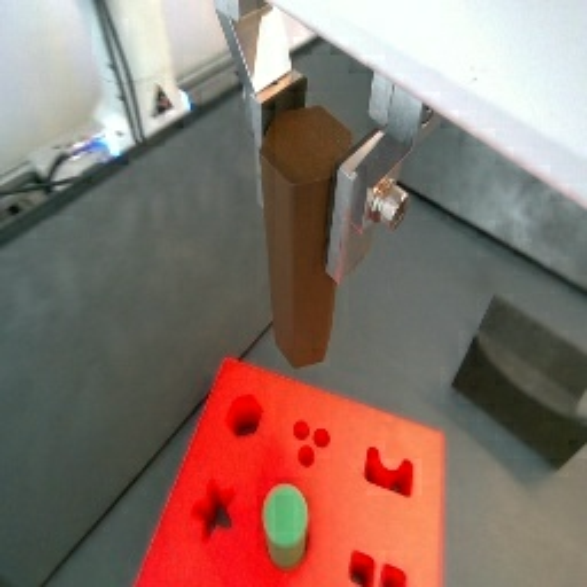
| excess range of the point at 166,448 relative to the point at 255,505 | 8 cm |
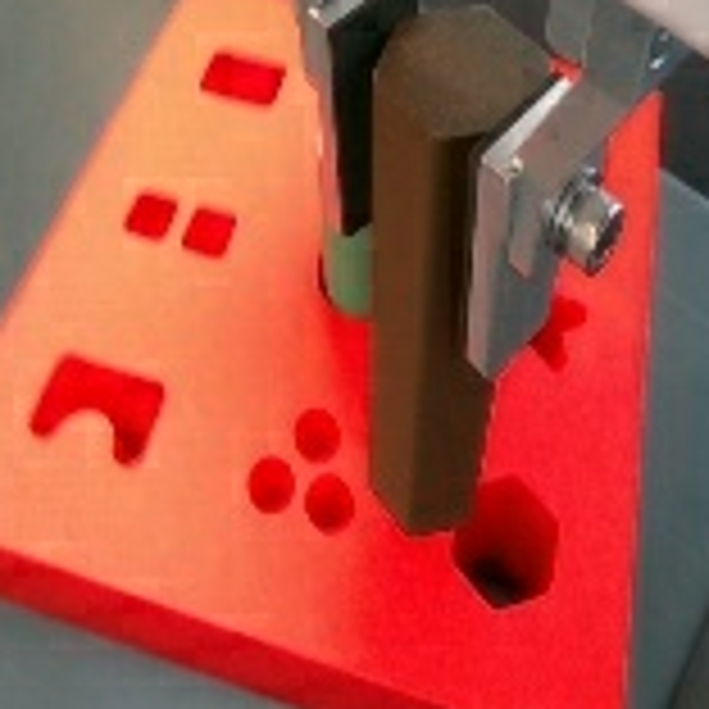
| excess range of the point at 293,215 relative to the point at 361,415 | 4 cm |
